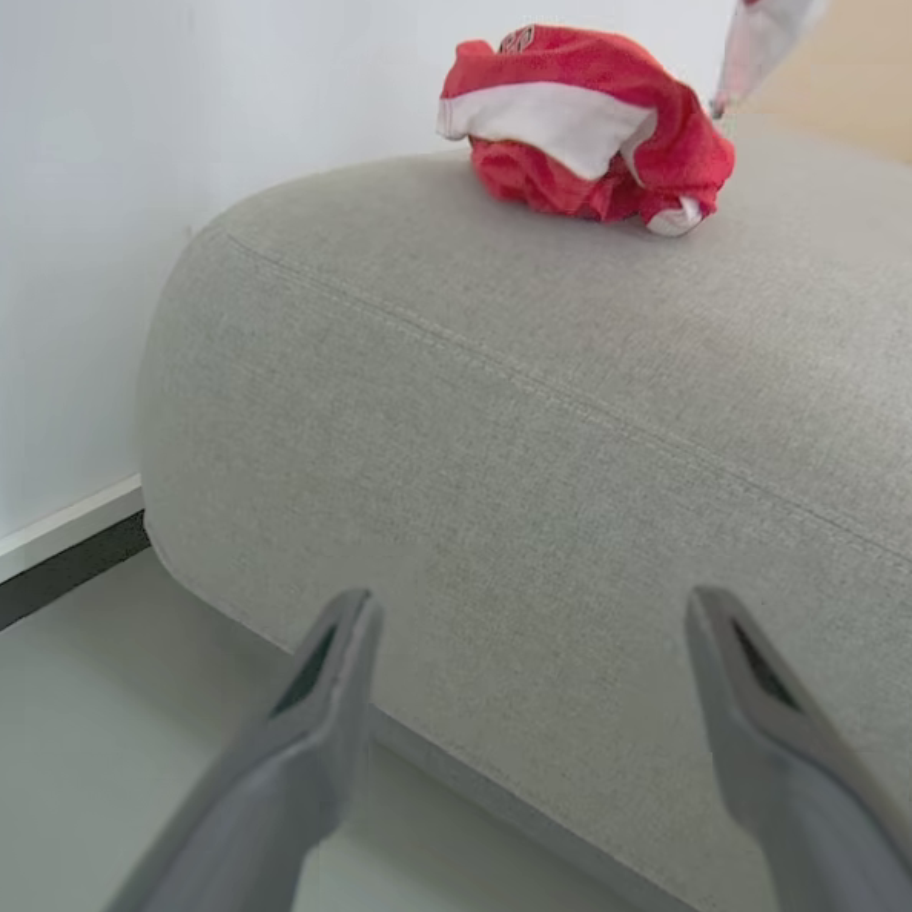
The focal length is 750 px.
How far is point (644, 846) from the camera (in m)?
0.39
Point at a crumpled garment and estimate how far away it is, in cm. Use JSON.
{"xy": [593, 118], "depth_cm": 35.1}
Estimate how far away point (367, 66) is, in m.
0.61
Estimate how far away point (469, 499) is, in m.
0.34
